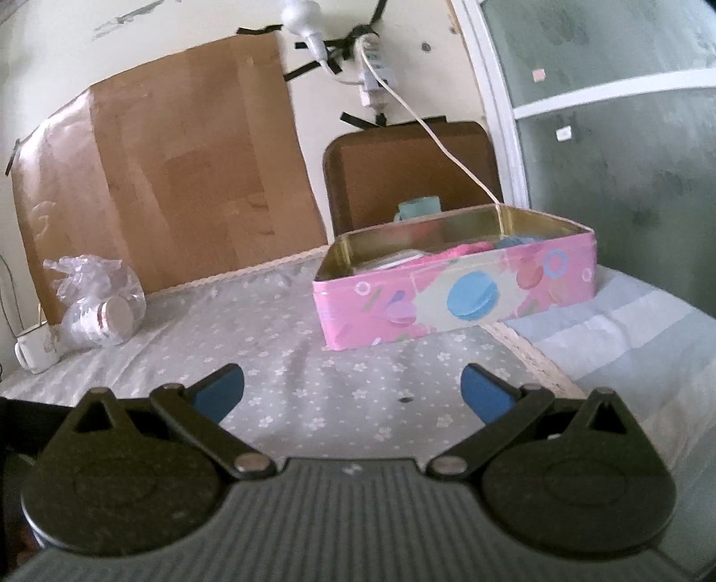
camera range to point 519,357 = 9.0 inches
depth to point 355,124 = 22.7 inches
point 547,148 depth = 18.9 inches
